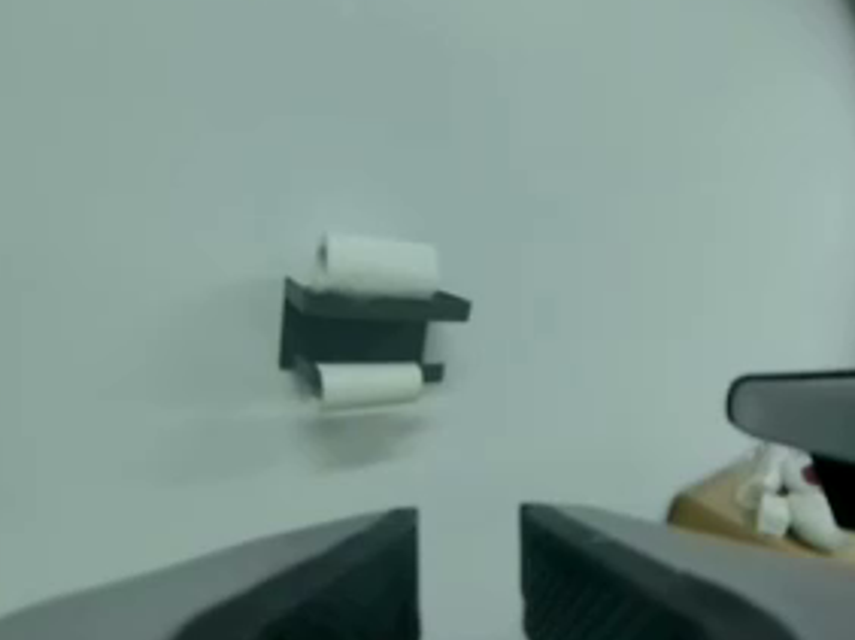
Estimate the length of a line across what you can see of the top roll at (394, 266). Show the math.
True size ≈ 10.7 cm
Edge pixels: (318, 261), (439, 269)
Size in the image = sqrt((439 - 318)^2 + (269 - 261)^2) = 121 px
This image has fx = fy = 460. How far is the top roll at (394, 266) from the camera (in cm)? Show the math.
Distance = focal length * true size / size in the image = 460 * 10.7 / 121 = 40.7 cm
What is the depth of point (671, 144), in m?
0.73
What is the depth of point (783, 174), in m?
1.03
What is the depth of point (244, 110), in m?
0.39
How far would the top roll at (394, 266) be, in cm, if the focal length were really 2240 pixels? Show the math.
Distance = focal length * true size / size in the image = 2240 * 10.7 / 121 = 198.1 cm
